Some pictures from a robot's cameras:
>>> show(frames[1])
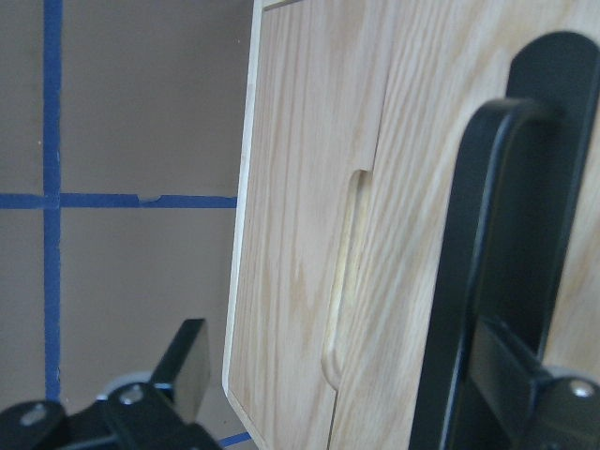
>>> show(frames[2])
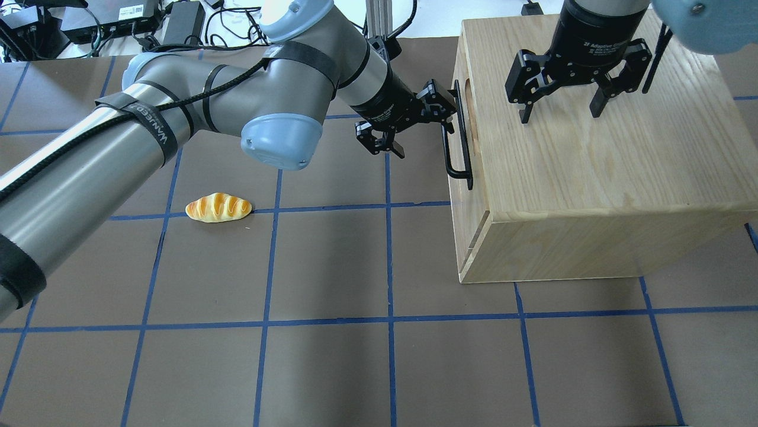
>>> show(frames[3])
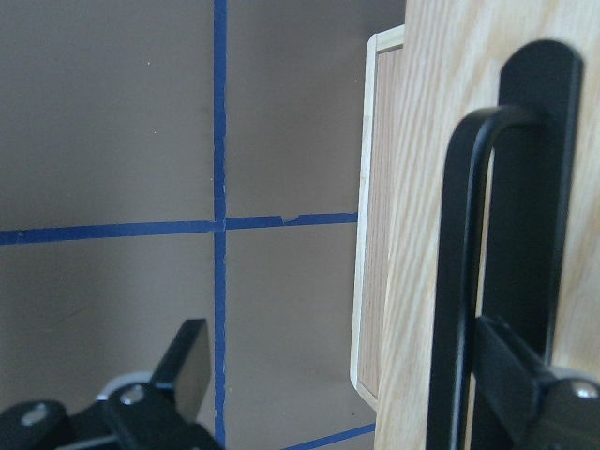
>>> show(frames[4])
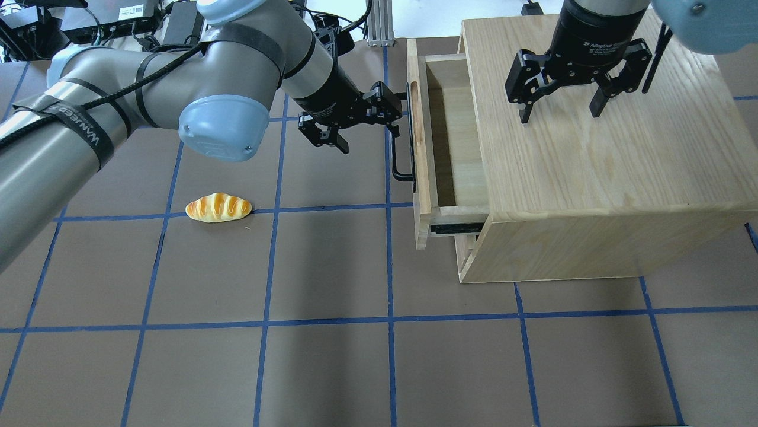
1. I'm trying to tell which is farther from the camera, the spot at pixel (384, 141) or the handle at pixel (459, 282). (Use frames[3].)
The spot at pixel (384, 141).
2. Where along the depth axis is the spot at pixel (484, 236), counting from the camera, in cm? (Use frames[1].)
12.8 cm.
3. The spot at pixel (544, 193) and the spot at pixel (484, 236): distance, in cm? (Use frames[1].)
2.7 cm.
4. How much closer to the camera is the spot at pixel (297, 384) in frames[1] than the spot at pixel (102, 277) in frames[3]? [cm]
5.3 cm.
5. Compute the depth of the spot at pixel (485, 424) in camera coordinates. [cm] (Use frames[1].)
14.3 cm.
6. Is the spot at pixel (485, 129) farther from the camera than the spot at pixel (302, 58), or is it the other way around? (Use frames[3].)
The spot at pixel (302, 58).
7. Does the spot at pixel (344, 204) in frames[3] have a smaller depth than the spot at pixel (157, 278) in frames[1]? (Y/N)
N.
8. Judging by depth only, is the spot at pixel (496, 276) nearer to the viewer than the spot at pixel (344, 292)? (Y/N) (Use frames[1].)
Y.
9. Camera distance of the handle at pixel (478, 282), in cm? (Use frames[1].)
13.1 cm.
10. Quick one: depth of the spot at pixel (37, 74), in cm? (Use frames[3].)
28.7 cm.
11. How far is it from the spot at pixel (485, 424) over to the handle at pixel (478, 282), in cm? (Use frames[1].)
5.0 cm.
